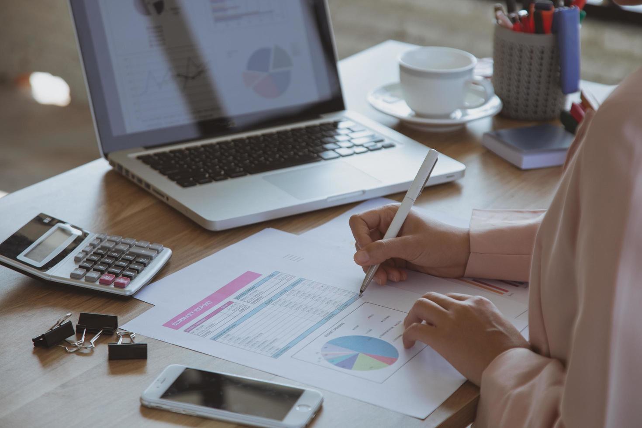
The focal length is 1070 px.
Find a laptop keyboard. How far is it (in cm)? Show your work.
Location: (264, 153)
Opposite edges: (141, 160), (393, 143)
Span in pixels = sqrt((393 - 141)**2 + (160 - 143)**2) = 253 px
Actual span ~ 26.3 cm
Distance = focal length * actual span / span in pixels = 1070 * 26.3 / 253 = 111.2 cm
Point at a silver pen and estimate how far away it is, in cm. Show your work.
Location: (405, 208)
Opposite edges: (359, 295), (436, 150)
Span in pixels = sqrt((436 - 359)**2 + (295 - 150)**2) = 164 px
Actual span ~ 14.4 cm
Distance = focal length * actual span / span in pixels = 1070 * 14.4 / 164 = 94.0 cm
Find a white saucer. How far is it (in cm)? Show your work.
Location: (435, 123)
Opposite edges: (368, 101), (497, 113)
Span in pixels = sqrt((497 - 368)**2 + (113 - 101)**2) = 130 px
Actual span ~ 14.6 cm
Distance = focal length * actual span / span in pixels = 1070 * 14.6 / 130 = 120.2 cm
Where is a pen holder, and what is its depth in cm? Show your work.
Location: (527, 75)
Opposite edges: (514, 31), (540, 120)
Span in pixels = sqrt((540 - 514)**2 + (120 - 31)**2) = 93 px
Actual span ~ 10.5 cm
Distance = focal length * actual span / span in pixels = 1070 * 10.5 / 93 = 120.8 cm
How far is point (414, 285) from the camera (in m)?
0.923
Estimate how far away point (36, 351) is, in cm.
84.3
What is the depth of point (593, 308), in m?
0.738
